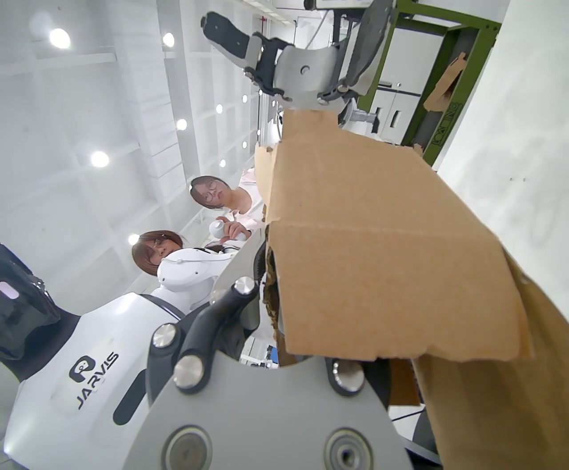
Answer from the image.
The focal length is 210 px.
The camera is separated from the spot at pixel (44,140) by 265.6 centimeters.
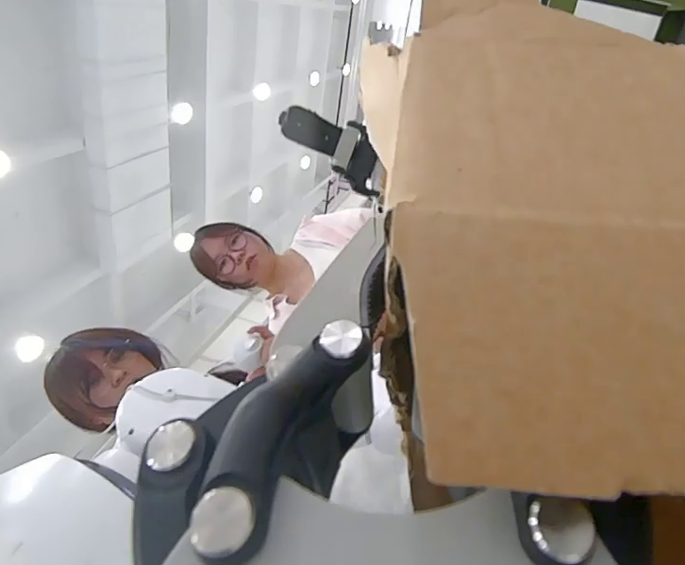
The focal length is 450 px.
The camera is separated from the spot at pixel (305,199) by 684.8 centimeters.
